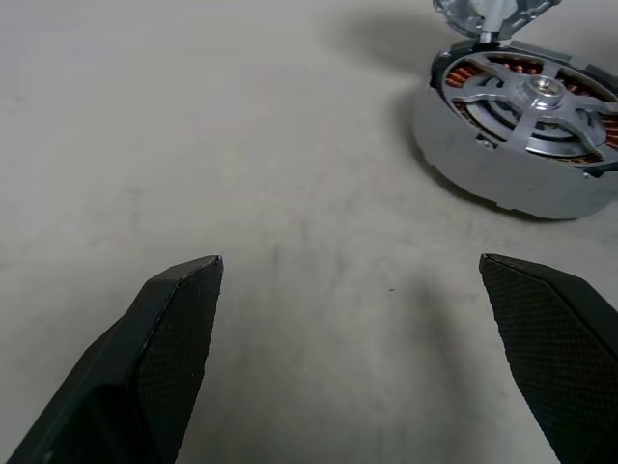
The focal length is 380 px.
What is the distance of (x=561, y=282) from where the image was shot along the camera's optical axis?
0.070m

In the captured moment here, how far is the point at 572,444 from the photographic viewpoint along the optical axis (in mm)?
62

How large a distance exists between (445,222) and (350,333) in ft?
0.172

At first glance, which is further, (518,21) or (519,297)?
(518,21)

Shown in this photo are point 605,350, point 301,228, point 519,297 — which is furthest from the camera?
point 301,228

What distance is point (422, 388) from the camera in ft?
0.285

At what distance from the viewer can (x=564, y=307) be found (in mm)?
65

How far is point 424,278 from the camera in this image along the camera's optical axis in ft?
0.359

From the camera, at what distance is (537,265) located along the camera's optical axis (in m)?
0.082

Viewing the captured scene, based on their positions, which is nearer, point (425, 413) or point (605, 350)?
point (605, 350)

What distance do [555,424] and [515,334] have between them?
19 mm

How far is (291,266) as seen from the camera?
110 millimetres

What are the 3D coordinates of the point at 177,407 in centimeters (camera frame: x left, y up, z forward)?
(2.4, -3.1, 6.8)

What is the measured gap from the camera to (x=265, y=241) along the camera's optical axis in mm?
115

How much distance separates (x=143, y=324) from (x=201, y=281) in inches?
1.11

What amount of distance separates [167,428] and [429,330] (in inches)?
2.54

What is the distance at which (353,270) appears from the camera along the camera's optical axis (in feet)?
0.367

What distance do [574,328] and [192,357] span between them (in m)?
0.070

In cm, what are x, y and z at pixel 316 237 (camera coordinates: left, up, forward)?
(-0.2, -0.1, 11.8)

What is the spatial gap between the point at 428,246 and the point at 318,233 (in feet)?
0.113

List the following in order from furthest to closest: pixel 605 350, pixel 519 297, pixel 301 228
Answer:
pixel 301 228 → pixel 519 297 → pixel 605 350

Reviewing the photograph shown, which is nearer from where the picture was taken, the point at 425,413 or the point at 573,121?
the point at 425,413

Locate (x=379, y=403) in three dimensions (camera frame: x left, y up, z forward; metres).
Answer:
(-0.016, -0.039, 0.087)
